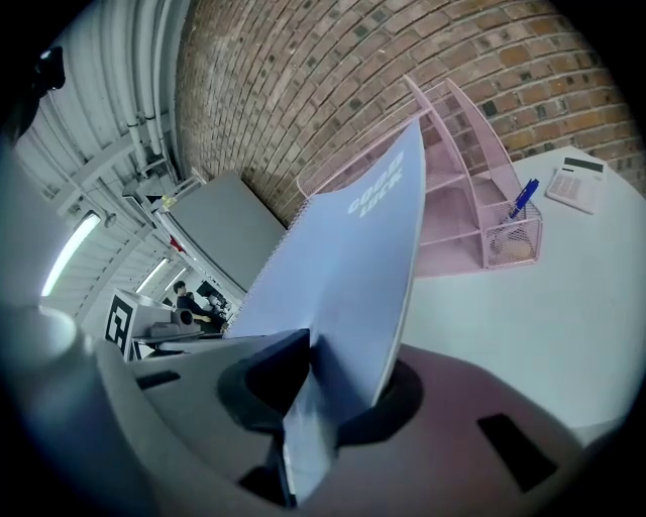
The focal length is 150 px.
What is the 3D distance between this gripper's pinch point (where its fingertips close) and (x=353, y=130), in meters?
0.631

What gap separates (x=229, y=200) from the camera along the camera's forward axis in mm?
826

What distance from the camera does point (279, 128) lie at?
1.893ft

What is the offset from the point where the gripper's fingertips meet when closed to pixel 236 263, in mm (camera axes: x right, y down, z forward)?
(-480, -13, 698)

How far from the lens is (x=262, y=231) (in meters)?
0.929

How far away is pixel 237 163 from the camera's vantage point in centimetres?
87.9

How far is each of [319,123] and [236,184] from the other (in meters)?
0.665

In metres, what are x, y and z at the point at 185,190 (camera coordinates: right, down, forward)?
(-1.250, -0.601, 1.051)

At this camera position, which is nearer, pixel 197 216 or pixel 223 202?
pixel 197 216

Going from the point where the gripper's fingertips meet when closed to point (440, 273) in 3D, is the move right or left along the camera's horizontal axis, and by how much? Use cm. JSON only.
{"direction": "right", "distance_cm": 22.2}

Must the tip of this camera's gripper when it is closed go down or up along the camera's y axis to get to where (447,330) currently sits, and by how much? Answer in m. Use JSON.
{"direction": "down", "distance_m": 0.054}

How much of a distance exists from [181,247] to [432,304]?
4.034 ft

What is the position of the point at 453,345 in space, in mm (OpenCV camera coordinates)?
(178, 121, 150)

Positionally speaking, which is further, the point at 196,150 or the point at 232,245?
the point at 196,150

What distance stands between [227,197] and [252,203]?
16.4 centimetres

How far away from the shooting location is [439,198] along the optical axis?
0.574 feet

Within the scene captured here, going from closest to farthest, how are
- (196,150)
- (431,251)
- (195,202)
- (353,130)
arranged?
(431,251)
(353,130)
(195,202)
(196,150)

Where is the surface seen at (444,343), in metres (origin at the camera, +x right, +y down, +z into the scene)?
(0.171, 0.122, 0.161)

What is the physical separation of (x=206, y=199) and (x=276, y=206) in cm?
45.3

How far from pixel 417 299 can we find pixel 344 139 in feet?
1.936

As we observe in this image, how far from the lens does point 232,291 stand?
0.768m

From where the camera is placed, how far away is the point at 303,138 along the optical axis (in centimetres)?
57.1

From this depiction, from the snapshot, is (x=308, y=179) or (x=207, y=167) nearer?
(x=308, y=179)

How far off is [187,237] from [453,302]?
105.3 cm

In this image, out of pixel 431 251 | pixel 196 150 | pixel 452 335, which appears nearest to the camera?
pixel 452 335

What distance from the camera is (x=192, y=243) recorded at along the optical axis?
2.200 feet

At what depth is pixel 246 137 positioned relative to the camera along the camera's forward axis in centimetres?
68.9
